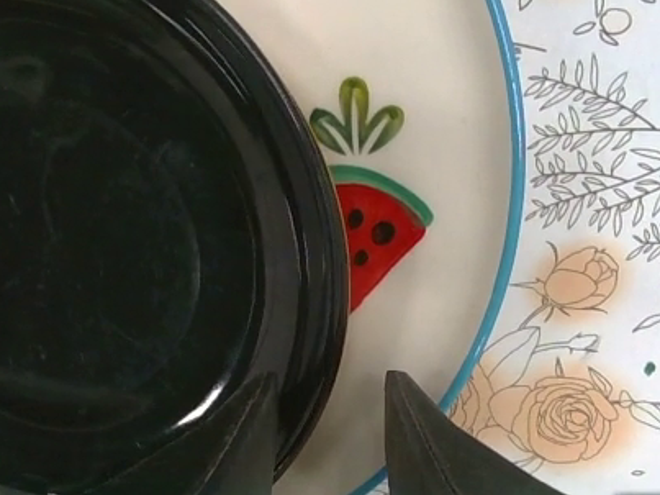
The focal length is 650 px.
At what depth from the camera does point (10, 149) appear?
157 millimetres

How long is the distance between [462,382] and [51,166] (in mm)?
113

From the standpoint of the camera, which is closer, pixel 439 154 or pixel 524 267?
pixel 439 154

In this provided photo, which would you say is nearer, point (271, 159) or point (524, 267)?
point (271, 159)

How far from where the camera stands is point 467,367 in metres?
0.156

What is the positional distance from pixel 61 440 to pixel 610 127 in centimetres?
16.3

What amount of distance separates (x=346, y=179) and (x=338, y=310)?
3.2 cm

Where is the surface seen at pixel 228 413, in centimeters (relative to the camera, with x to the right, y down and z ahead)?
(-1.8, 2.9, 11.1)

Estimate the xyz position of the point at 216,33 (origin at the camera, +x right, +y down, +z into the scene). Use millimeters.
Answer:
(-24, -44, 139)

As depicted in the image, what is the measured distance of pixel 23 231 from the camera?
0.160 meters

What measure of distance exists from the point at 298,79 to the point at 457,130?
0.129ft

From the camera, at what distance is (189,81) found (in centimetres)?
14.7

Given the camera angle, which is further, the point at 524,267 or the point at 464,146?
the point at 524,267

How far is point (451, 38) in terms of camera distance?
144mm

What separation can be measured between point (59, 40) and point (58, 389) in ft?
0.280

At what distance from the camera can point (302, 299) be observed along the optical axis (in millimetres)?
150

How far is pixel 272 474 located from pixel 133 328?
0.053 meters

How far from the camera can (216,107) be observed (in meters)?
0.147

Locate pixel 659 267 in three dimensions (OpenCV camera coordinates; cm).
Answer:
(8.6, 0.5, 16.7)

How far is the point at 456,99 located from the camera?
0.147 meters

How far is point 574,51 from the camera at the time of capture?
0.163 metres
